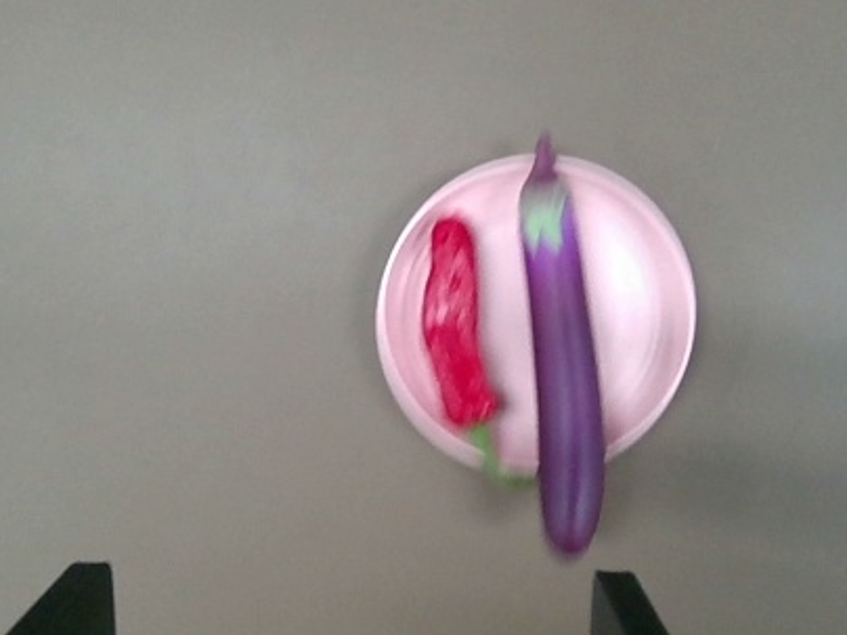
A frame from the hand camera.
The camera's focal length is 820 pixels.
Planning a pinch grasp: is the eggplant narrower than the 2 cm finger gap? -> No.
distance camera the chili pepper at 470,401
Tell me briefly. -> About 51.6 cm.
How far are the eggplant at 573,449 and the chili pepper at 470,401 from each other? Answer in a sentence. -> It comes to 7.3 cm.
The eggplant: how long? Tell me briefly. -> About 25.5 cm.
From where this photo was taken, how far away is the pink plate? Tell me briefly. -> Looks like 52.5 cm.
